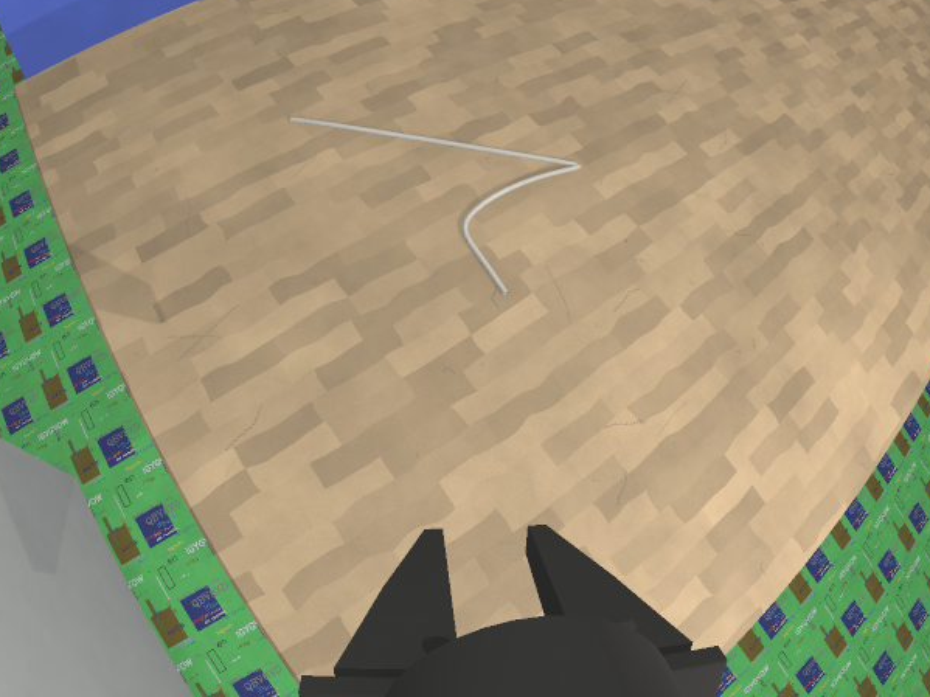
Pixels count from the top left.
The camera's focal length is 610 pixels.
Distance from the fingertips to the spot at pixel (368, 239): twenty centimetres.
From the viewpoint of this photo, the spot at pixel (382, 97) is thirty-eight centimetres away.
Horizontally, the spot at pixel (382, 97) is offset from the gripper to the left.
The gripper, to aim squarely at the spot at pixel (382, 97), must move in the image up.
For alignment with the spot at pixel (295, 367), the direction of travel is left.
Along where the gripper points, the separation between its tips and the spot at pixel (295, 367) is fourteen centimetres.
